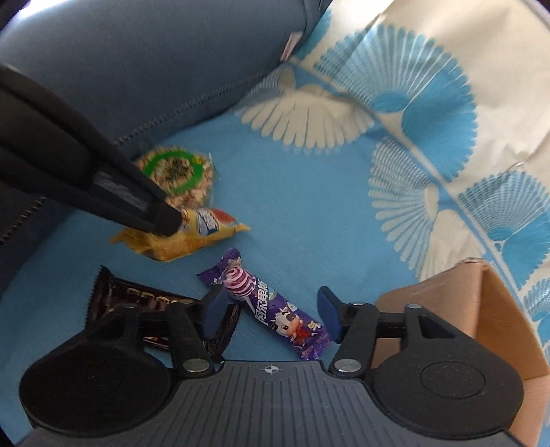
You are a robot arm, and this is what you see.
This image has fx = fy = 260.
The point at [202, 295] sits 0.200 m from the camera.
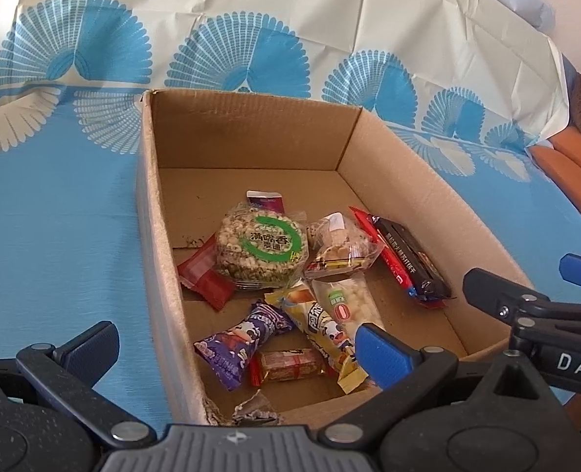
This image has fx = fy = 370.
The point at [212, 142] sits 0.413 m from the camera.
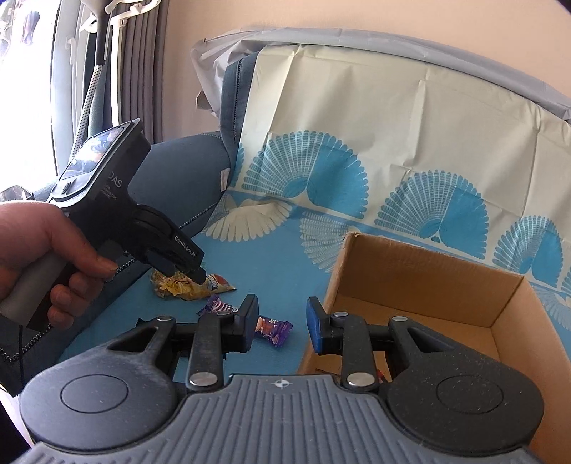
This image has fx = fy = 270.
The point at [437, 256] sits 0.294 m from the camera.
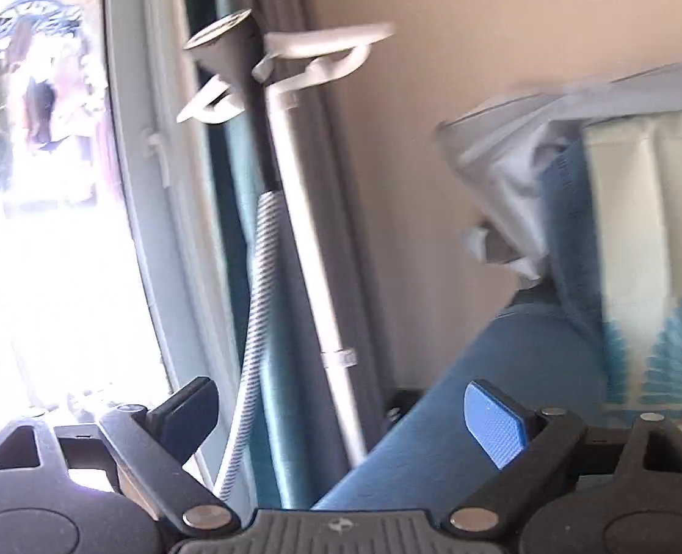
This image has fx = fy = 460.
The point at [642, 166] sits 0.491 m from the camera.
